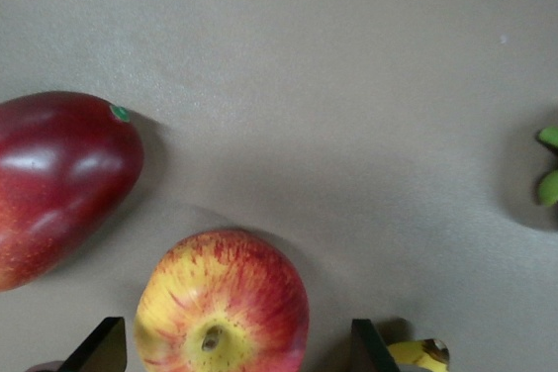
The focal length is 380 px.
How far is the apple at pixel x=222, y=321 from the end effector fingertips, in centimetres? Approximately 2.4 centimetres.
